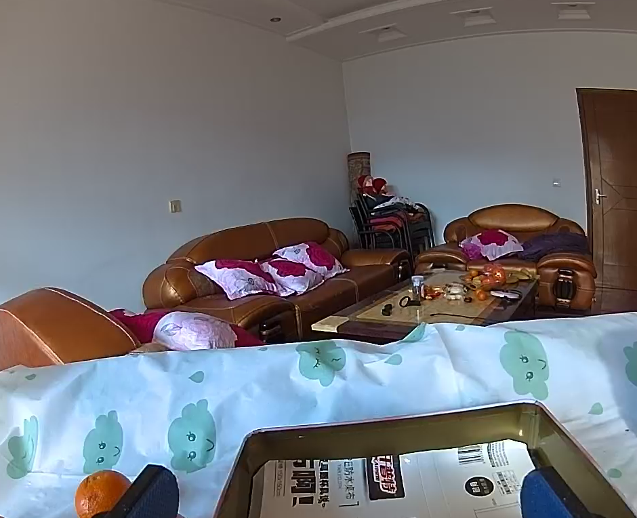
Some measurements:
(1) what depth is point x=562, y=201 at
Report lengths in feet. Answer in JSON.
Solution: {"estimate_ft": 12.2}
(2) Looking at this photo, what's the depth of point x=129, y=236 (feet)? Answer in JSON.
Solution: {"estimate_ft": 8.5}
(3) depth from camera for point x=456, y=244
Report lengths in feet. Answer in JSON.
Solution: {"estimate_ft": 12.3}
